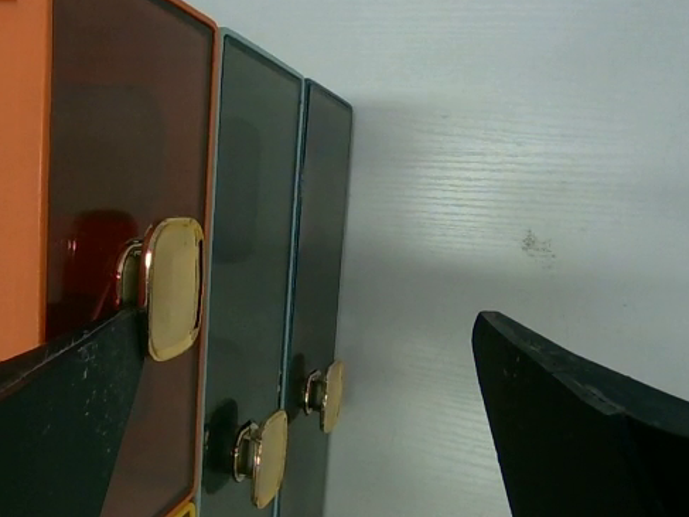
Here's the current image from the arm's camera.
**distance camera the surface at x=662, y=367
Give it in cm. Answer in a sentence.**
Looking through the camera, the surface at x=662, y=367 is about 29.8 centimeters away.

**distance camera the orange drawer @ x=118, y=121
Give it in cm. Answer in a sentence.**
Looking through the camera, the orange drawer @ x=118, y=121 is about 13.9 centimeters away.

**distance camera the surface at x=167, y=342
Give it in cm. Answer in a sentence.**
Looking through the camera, the surface at x=167, y=342 is about 15.0 centimeters away.

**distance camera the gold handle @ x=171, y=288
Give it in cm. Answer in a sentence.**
Looking through the camera, the gold handle @ x=171, y=288 is about 14.9 centimeters away.

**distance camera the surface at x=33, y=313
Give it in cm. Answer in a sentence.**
Looking through the camera, the surface at x=33, y=313 is about 12.5 centimeters away.

